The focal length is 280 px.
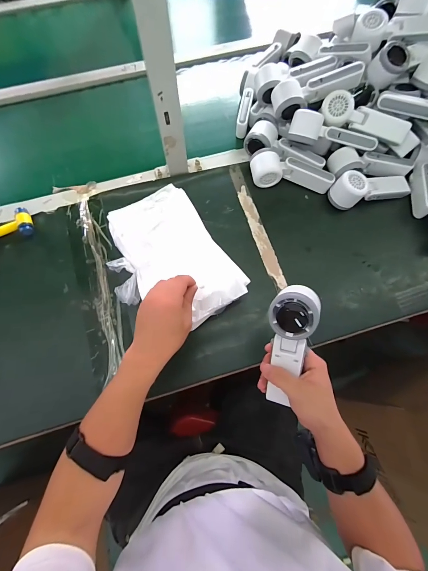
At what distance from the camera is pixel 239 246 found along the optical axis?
1.760ft

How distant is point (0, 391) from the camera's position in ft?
1.521

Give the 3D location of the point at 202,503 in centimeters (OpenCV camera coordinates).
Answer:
(-1.7, 32.8, 41.7)

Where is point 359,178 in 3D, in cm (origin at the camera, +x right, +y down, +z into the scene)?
(27.7, -20.4, 53.0)

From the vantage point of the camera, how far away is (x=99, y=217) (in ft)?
1.788

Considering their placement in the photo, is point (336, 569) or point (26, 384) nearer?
point (336, 569)

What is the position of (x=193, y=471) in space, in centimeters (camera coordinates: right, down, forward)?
(-3.9, 34.7, 51.8)

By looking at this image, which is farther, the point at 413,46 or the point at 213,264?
the point at 413,46

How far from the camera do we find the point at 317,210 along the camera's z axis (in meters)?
0.584

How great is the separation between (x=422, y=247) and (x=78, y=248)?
26.80 inches

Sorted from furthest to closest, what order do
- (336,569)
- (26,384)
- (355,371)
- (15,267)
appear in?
(355,371), (15,267), (26,384), (336,569)

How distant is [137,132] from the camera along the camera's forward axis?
0.645 metres

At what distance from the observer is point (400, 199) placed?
0.587 m

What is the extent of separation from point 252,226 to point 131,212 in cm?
23.1

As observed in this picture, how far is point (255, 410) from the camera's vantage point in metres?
0.604

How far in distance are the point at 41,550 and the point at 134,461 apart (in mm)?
329

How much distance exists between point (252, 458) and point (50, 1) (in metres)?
1.324

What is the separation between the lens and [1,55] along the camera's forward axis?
142.5 centimetres

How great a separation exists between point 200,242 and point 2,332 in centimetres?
38.6

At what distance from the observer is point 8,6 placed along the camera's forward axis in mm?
782

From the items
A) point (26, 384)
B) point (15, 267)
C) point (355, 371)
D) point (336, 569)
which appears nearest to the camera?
point (336, 569)

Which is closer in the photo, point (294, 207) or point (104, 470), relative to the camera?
point (104, 470)

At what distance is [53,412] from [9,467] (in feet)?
3.407
